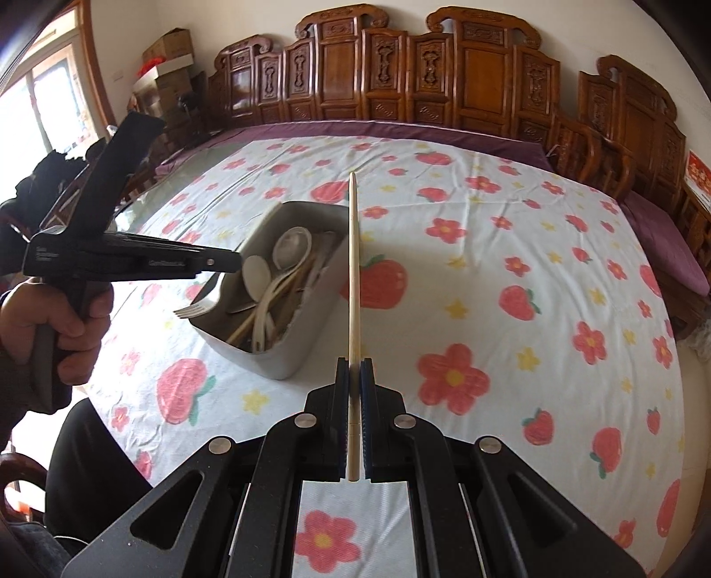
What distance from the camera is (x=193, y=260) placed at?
15.3 cm

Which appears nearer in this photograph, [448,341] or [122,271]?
[122,271]

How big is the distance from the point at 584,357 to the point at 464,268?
0.183 metres

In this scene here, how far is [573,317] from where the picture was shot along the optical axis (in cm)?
24.8

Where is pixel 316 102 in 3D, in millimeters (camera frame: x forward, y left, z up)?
(1170, 199, 1051)

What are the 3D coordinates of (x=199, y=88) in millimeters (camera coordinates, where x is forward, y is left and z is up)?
(1306, 1134, 1551)

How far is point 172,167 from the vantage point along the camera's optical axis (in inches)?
44.72

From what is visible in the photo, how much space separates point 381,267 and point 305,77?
1.421 meters

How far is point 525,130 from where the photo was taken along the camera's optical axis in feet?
2.780

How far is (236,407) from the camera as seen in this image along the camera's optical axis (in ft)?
0.755

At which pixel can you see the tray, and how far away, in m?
(307,337), 0.249 m

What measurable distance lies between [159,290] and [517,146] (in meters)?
1.236

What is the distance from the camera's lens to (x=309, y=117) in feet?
4.073

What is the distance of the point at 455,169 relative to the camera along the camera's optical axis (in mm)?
480

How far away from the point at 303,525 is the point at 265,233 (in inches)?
12.73

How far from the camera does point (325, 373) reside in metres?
0.247

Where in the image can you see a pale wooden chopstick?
[353,266]

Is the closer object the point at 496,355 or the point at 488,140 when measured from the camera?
the point at 496,355

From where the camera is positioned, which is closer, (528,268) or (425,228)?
(528,268)
